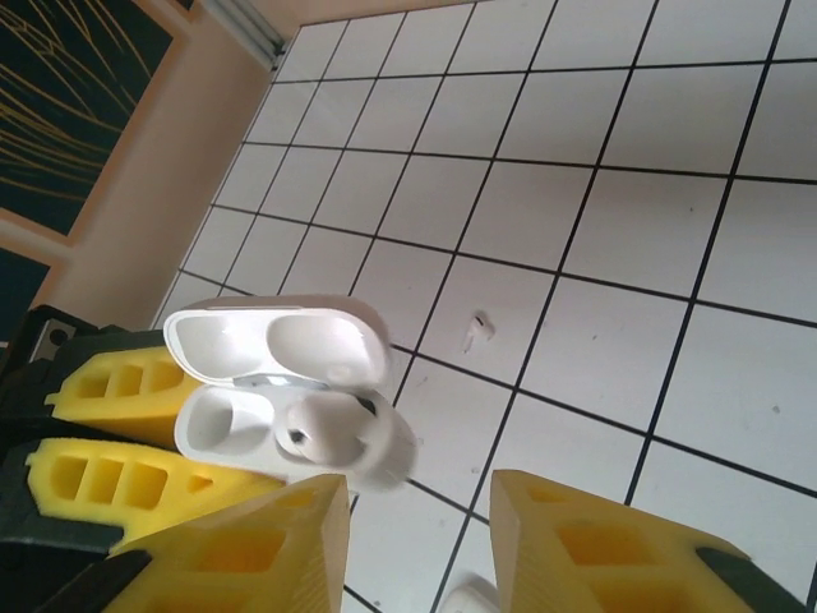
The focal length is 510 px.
Give the along-axis distance from the fingertip plane to the case seen at (275, 383). Reply in plain English.
Looks like 3.4 cm.
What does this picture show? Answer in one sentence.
An open white earbud case is held by yellow gripper fingers above a white tiled surface, where a loose earbud is lying.
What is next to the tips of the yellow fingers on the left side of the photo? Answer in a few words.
An open white earbud case
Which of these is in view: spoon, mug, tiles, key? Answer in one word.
Tiles
The case seen at (275, 383), left or right of the fingertips, and how much? Reply in plain English.
Approximately 3.5 cm to the left.
